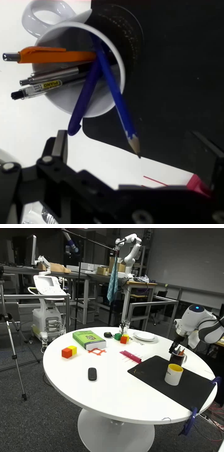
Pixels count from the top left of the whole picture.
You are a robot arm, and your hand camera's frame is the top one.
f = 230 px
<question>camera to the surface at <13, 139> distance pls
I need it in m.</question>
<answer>0.450 metres</answer>
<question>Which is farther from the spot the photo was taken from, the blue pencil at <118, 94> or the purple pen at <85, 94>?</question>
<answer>The purple pen</answer>
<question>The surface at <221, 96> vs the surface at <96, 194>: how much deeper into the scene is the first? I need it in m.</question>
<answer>0.192 metres</answer>
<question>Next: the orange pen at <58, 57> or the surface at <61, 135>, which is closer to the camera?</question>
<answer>The surface at <61, 135></answer>
